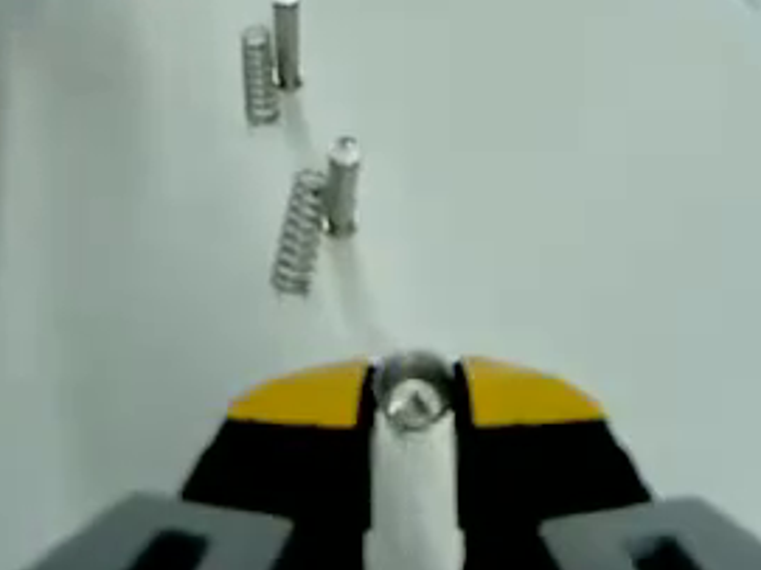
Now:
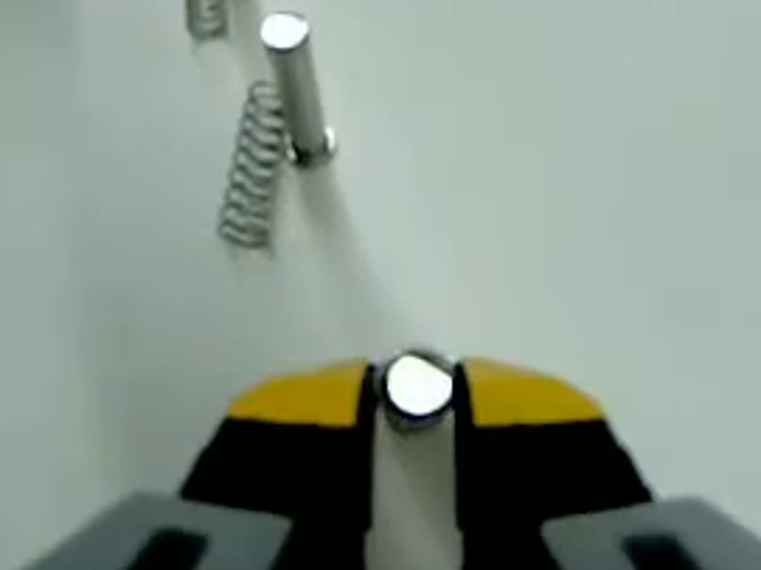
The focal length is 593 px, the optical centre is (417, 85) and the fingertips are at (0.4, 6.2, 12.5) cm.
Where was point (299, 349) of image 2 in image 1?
[304, 357]
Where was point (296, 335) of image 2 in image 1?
[312, 354]
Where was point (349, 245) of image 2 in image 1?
[366, 302]
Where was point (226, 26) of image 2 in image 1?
[277, 114]
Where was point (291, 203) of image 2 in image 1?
[324, 264]
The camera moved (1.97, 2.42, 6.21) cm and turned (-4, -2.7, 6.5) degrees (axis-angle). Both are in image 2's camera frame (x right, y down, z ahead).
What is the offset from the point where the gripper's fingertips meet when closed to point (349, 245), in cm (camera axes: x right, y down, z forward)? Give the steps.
In image 1: (366, 302)
Lens distortion: small
With the camera's turn undone = (366, 302) rotated by (4, 2.7, -6.5) degrees = (417, 259)
Parallax in x = 417 - 349 = 68 px
Pixels from centre = 417 - 417 = 0 px
Depth = (focal length * move right - pixels from centre * move ahead) / parallax = (593 * 1.97 - 0 * 6.21) / 68 = (1168.21 - 0) / 68 = 1168.21 / 68 = 17.2 cm
Right of the camera ~ -2.0 cm
Down from the camera ~ 4.8 cm
From the fingertips = (right, down, depth) - fingertips = (-2.0, 4.8, 17.2) - (0.4, 6.2, 12.5) = (-2.4, -1.4, 4.7) cm
If I closed now, would that point be between the fingertips? no
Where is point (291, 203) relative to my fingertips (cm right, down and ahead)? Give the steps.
In image 1: (324, 264)
Lens distortion: small
With the camera's turn undone = (324, 264) rotated by (4, 2.7, -6.5) degrees = (372, 226)
Parallax in x = 372 - 291 = 81 px
Pixels from centre = 372 - 417 = -45 px
Depth = (focal length * move right - pixels from centre * move ahead) / parallax = (593 * 1.97 - (-45) * 6.21) / 81 = (1168.21 - (-279.45)) / 81 = 1447.66 / 81 = 17.9 cm
Right of the camera ~ -3.9 cm
Down from the camera ~ 3.7 cm
From the fingertips = (right, down, depth) - fingertips = (-3.9, 3.7, 17.9) - (0.4, 6.2, 12.5) = (-4.3, -2.5, 5.4) cm
If I closed now, would that point be between the fingertips? no
